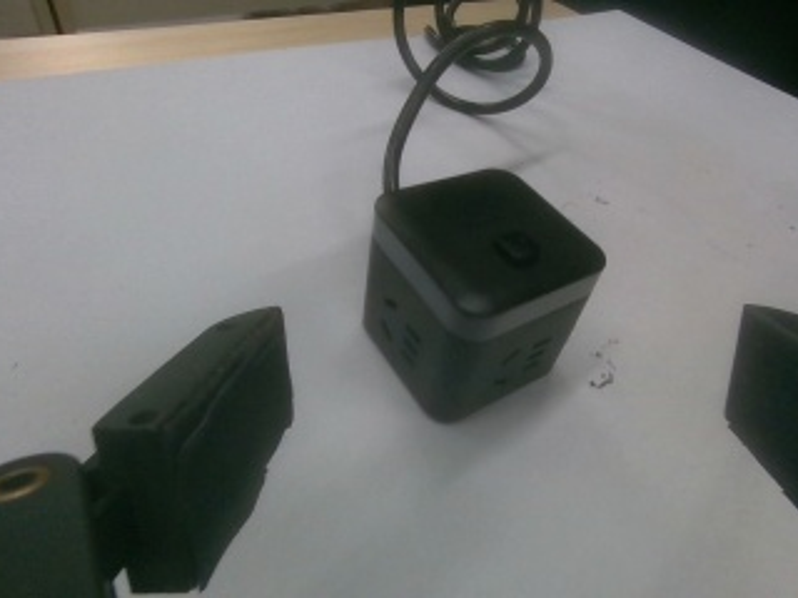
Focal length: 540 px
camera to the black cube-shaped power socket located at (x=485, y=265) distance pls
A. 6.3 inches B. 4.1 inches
A. 6.3 inches

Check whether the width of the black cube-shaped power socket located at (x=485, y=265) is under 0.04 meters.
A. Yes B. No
B. No

